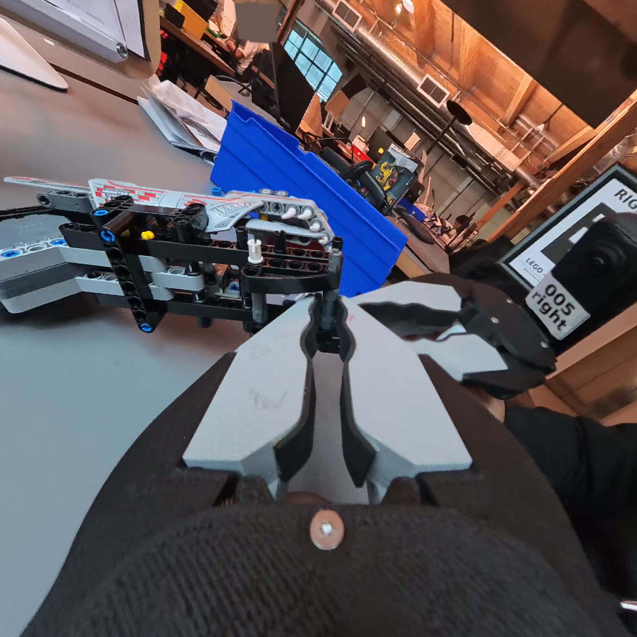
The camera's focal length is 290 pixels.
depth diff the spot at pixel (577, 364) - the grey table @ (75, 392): 182.1 inches
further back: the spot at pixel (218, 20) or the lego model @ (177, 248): The spot at pixel (218, 20)
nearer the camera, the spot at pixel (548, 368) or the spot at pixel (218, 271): The spot at pixel (218, 271)
